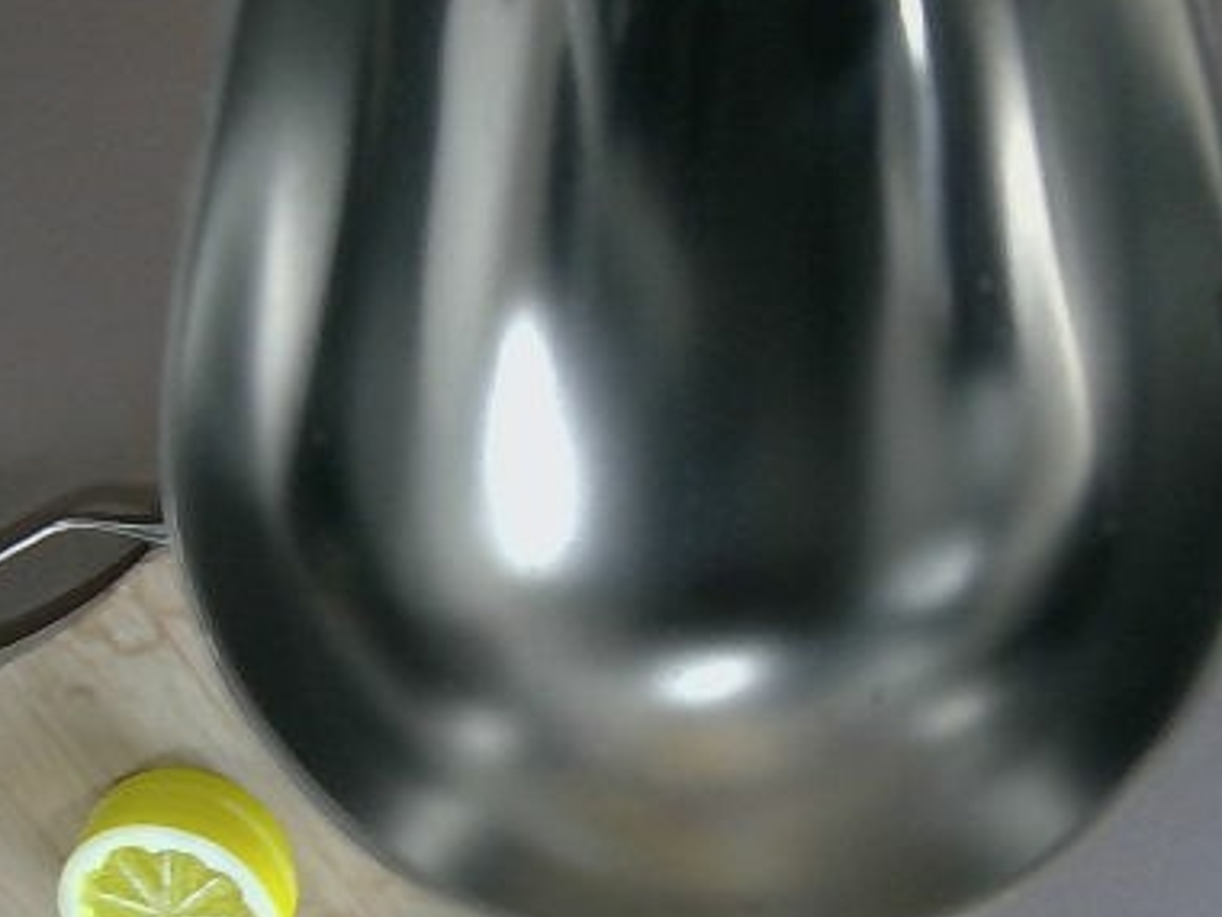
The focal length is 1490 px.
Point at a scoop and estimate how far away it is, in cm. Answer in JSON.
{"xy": [715, 358], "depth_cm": 11.5}
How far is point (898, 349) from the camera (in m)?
0.116
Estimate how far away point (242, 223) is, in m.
0.127
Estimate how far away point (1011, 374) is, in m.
0.118
